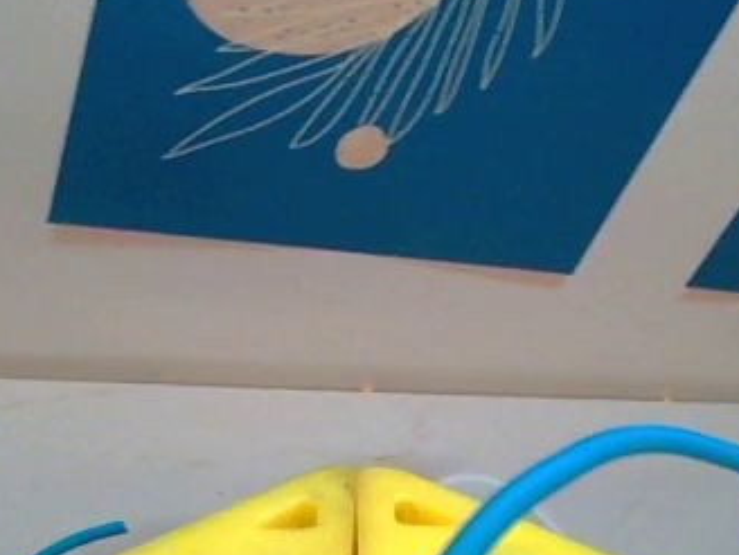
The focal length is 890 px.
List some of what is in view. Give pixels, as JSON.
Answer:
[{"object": "blue cable", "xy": [631, 434]}]

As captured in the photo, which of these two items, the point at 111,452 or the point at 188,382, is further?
the point at 188,382

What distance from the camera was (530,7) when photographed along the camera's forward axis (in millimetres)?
549

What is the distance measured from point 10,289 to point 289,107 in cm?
21.9

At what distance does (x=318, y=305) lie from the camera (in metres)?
0.671

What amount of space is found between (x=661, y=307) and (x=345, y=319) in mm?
299

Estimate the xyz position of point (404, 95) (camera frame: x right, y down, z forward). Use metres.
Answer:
(0.022, -0.118, 0.567)

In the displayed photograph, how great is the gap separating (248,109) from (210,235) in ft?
0.326

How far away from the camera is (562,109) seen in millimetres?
614

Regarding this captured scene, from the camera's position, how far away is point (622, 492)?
752 millimetres

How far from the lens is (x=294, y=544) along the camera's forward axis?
76 millimetres

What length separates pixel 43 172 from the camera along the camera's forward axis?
0.524 meters

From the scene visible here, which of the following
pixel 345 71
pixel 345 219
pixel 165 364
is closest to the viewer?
pixel 345 71

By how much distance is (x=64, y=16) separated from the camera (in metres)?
0.463

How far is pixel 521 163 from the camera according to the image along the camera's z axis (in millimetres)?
637

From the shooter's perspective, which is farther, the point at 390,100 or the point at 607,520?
the point at 607,520

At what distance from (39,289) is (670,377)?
594mm

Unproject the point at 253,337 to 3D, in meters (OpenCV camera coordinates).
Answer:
(-0.087, 0.044, 0.671)
